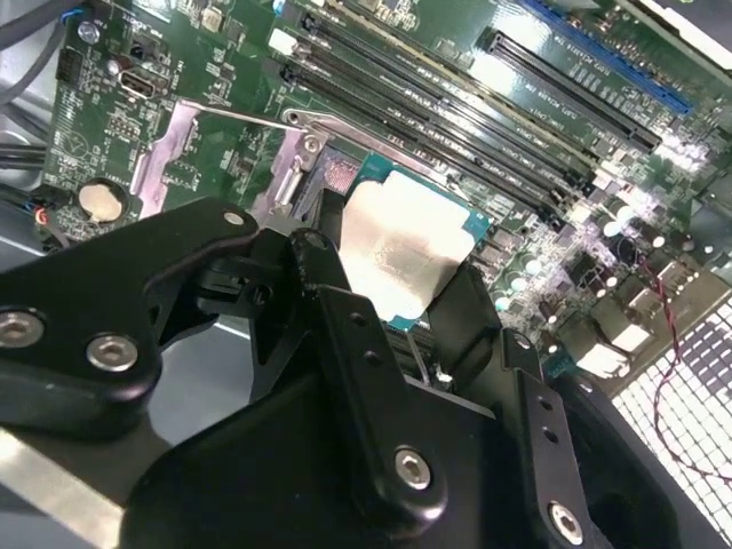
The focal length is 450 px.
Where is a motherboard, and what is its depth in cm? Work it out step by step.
Pixel: (570, 119)
Opposite edges: (61, 49), (694, 204)
Apparent size = √((694 - 61)² + (204 - 49)²) = 652 px
True size ≈ 29.7 cm
Distance from the camera = focal length × true size / apparent size = 450 × 29.7 / 652 = 20.5 cm
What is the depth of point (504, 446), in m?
0.085
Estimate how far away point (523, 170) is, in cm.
21.3
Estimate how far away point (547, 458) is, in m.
0.079
